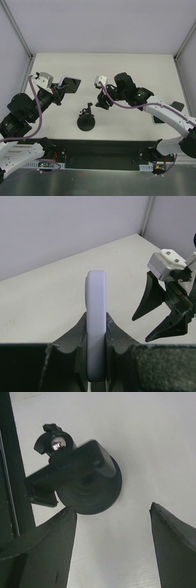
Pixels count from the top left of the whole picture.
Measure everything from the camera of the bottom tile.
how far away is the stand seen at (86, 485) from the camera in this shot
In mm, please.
approximately 341 mm
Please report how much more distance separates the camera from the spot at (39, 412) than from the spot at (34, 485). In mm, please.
approximately 194 mm
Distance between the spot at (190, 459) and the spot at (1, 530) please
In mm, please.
approximately 335 mm
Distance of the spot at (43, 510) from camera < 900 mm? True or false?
true
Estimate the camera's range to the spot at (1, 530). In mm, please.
approximately 368 mm
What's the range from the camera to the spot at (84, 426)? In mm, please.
approximately 388 mm
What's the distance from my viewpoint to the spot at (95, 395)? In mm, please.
approximately 397 mm
